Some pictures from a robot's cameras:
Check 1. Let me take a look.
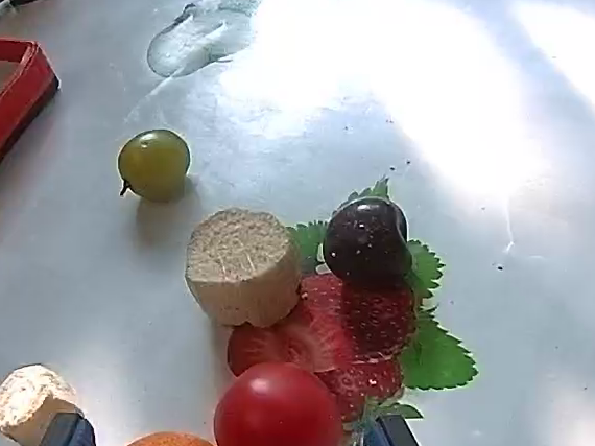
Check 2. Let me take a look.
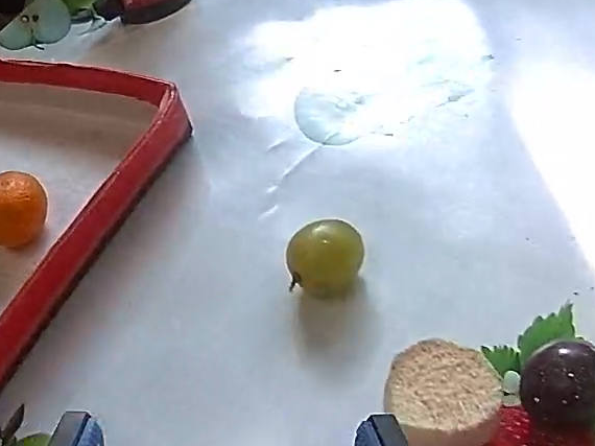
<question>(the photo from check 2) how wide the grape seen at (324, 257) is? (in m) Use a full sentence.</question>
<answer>The true width of the grape seen at (324, 257) is 0.028 m.</answer>
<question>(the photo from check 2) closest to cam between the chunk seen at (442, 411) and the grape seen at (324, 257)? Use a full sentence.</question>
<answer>Between the chunk seen at (442, 411) and the grape seen at (324, 257), the one more in the foreground is the chunk.</answer>
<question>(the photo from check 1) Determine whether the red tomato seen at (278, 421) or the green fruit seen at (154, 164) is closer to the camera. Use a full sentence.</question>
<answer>Of the red tomato seen at (278, 421) and the green fruit seen at (154, 164), the lower depth value goes to the red tomato.</answer>
